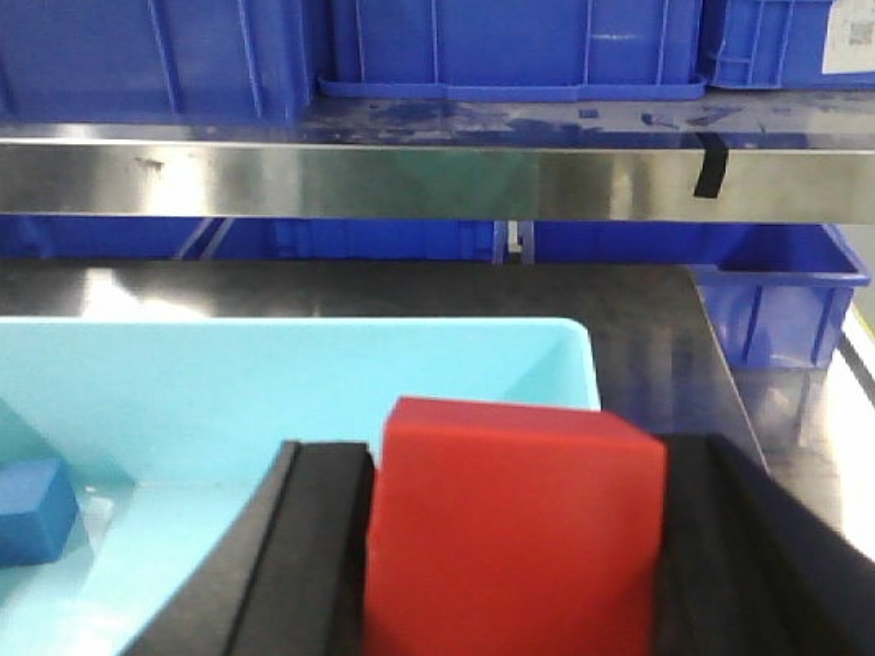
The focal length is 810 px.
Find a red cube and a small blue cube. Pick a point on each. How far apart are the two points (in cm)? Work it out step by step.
Red cube: at (513, 538), depth ≈ 9.2 cm
Small blue cube: at (22, 507), depth ≈ 36.8 cm
Offset in the image plane ≈ 22.9 cm
Depth offset = 36.8 − 9.2 = 27.6 cm
Distance = √(offset in the image plane² + depth offset²) = √(22.9² + 27.6²) = 35.9 cm
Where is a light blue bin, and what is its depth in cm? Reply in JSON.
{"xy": [302, 356], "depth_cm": 39.7}
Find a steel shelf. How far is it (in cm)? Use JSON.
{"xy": [499, 176], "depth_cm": 59.4}
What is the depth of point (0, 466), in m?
0.391
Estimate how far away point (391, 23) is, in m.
0.719
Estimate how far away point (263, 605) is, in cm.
7.7
